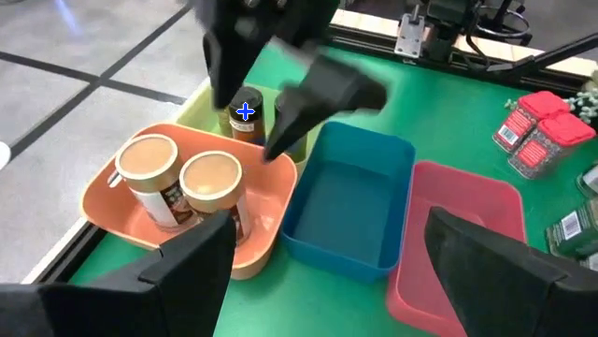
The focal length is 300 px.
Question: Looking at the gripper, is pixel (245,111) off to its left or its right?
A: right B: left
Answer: B

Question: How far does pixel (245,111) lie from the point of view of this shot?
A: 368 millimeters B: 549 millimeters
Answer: A

